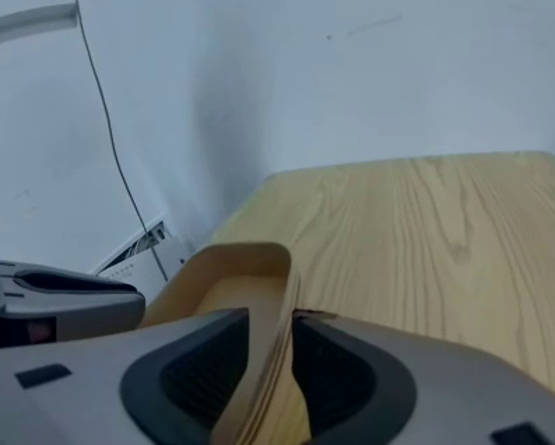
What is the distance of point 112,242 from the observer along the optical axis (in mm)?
561

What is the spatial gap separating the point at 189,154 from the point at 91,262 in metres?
0.452

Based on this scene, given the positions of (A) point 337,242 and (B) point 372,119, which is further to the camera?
(B) point 372,119

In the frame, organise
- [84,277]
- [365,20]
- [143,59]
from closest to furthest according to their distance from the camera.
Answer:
[84,277] < [365,20] < [143,59]

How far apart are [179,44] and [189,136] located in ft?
0.820

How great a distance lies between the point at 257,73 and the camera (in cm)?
37.1

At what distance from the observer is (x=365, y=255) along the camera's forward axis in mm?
215

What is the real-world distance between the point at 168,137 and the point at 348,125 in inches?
21.09

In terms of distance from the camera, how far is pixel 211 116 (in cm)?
47.9

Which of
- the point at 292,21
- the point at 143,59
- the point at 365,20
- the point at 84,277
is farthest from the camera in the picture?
the point at 143,59

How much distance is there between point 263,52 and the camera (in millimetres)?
340

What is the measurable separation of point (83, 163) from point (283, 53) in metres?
0.620

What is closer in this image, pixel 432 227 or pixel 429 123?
pixel 432 227

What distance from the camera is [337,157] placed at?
1.354 ft

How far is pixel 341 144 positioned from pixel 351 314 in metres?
0.328

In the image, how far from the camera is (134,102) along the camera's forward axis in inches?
21.89

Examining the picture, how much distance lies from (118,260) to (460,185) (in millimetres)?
837

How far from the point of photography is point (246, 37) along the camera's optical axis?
33.1cm

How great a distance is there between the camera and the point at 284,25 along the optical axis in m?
0.295

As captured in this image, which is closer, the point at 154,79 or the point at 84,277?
the point at 84,277

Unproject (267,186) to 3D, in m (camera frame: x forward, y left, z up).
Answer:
(0.442, 0.021, 0.076)

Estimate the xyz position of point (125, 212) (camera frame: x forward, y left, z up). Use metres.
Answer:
(0.591, 0.493, 0.028)

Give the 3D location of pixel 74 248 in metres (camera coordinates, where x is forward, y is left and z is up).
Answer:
(0.471, 0.592, -0.087)
